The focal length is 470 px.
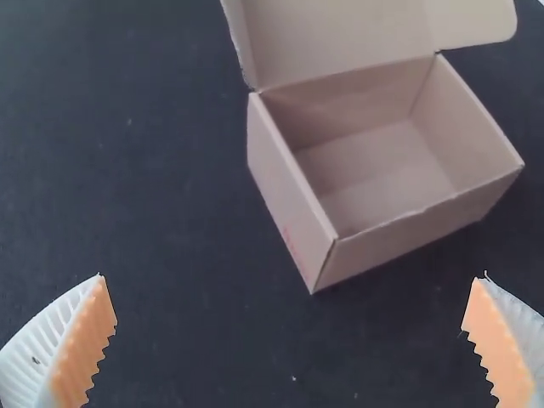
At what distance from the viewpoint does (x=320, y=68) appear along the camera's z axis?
1.090 ft

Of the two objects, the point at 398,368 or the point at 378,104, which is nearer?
the point at 398,368

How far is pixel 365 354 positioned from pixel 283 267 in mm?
91

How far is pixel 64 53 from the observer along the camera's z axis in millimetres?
447

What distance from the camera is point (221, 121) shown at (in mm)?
417

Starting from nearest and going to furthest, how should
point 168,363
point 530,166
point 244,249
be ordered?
point 168,363
point 244,249
point 530,166

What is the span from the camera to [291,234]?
338 mm

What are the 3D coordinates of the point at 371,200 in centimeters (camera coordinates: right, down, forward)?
(6.6, -1.0, 39.2)

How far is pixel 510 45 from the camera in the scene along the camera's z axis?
0.549m

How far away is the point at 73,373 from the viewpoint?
3.67 inches

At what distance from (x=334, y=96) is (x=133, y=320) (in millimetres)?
232

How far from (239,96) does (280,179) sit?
5.87 inches

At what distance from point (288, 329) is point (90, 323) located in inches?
9.29

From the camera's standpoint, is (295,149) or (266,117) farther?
(295,149)

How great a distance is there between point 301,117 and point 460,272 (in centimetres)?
18.4

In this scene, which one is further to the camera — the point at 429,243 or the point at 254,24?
the point at 429,243

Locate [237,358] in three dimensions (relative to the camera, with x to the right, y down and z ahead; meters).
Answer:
(-0.039, 0.103, 0.317)

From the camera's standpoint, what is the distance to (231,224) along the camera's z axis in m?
0.368

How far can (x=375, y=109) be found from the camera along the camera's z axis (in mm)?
404

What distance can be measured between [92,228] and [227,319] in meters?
0.134

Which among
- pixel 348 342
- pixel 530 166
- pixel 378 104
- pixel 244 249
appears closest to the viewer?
pixel 348 342

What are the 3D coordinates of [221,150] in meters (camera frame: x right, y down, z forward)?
(-0.062, -0.054, 0.402)

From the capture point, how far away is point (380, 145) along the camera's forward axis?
42.2cm
